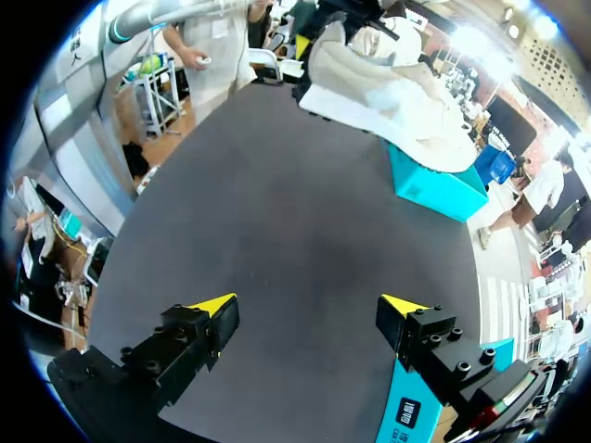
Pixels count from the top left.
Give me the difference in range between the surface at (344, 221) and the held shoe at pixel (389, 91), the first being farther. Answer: 25.8 centimetres
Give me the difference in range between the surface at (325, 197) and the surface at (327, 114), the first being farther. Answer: 24.4 centimetres
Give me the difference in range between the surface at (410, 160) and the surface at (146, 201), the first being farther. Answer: 6.3 centimetres
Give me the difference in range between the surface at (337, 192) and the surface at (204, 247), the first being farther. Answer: 11.4 centimetres
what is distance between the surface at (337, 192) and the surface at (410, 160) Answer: 22.2 centimetres
